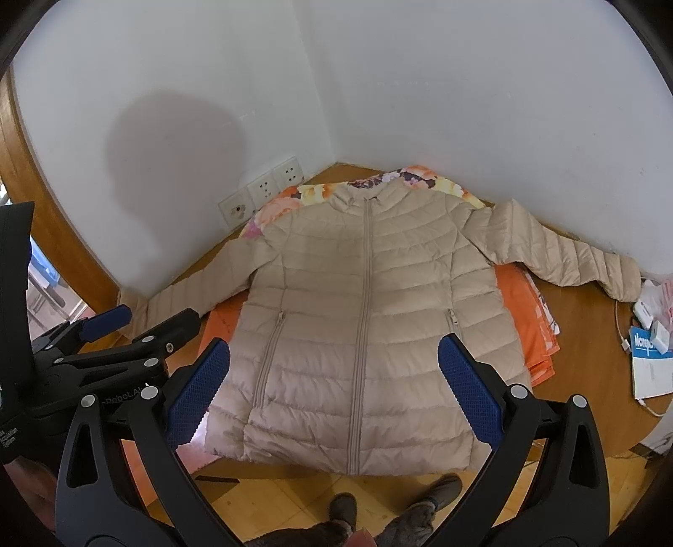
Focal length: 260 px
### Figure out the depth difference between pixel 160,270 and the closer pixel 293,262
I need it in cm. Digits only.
8.2

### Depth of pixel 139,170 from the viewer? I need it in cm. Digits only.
43.7

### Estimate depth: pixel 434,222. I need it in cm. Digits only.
46.8

